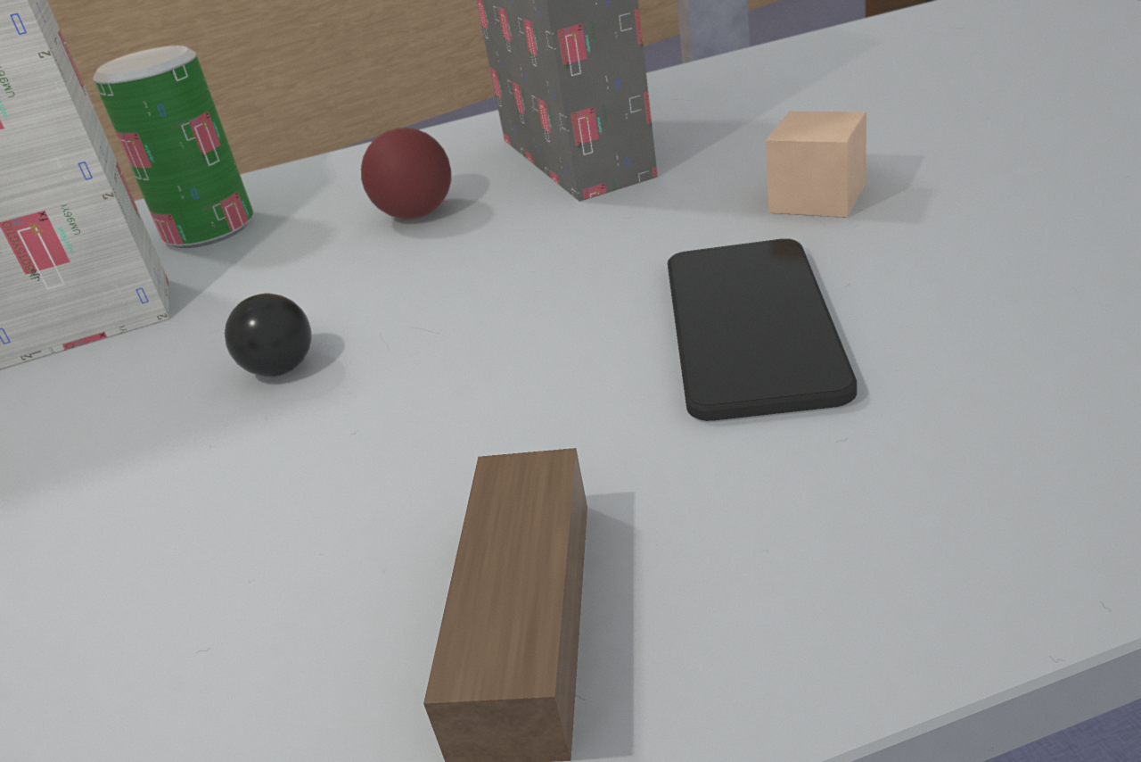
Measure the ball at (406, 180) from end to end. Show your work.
Actual size ≈ 5.8 cm
Edges: (406, 128), (406, 219)
Apparent size = 219 - 128 = 91 px
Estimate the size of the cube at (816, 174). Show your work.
Actual size ≈ 6.1 cm
Edges: (816, 111), (816, 215)
Apparent size = 215 - 111 = 104 px
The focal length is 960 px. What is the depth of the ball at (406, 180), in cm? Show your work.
Depth = focal length · actual size / apparent size = 960 · 5.8 / 91 = 61.2 cm
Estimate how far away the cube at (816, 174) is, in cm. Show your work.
Depth = focal length · actual size / apparent size = 960 · 6.1 / 104 = 56.3 cm
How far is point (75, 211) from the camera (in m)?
0.530
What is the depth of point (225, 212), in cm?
66.1
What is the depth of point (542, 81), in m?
0.616
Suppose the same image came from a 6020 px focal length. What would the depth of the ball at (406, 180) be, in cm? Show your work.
Depth = focal length · actual size / apparent size = 6020 · 5.8 / 91 = 383.7 cm
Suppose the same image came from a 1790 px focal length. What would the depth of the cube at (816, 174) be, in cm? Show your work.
Depth = focal length · actual size / apparent size = 1790 · 6.1 / 104 = 105.0 cm
